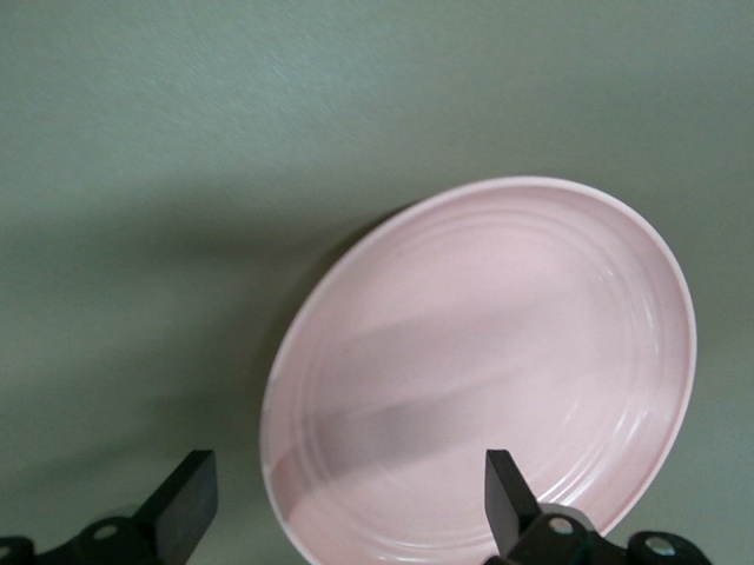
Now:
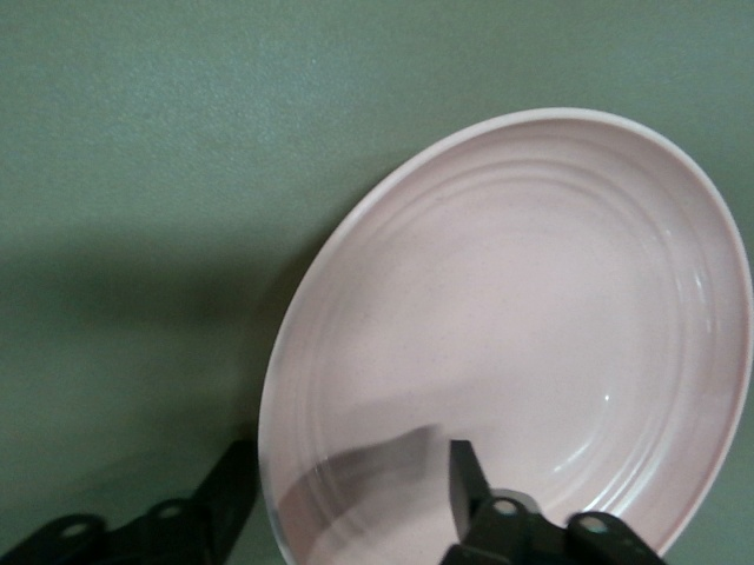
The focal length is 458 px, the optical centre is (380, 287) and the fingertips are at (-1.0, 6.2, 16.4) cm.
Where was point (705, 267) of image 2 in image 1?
[655, 297]
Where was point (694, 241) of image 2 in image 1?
[644, 276]
